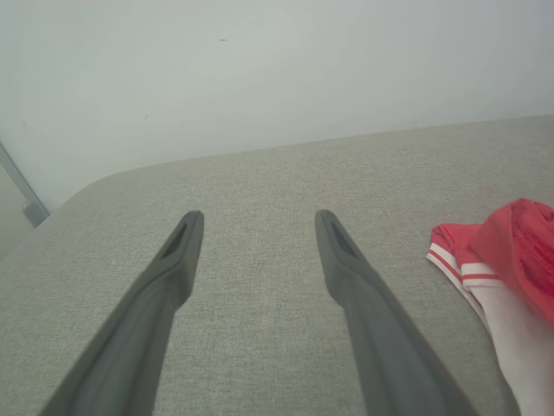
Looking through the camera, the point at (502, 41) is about fifty centimetres away.
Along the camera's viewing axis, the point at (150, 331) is seven centimetres out.
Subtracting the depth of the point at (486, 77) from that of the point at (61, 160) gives fifteen centimetres.
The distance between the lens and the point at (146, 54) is fifty-four centimetres.
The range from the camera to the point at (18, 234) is seventy-one centimetres.
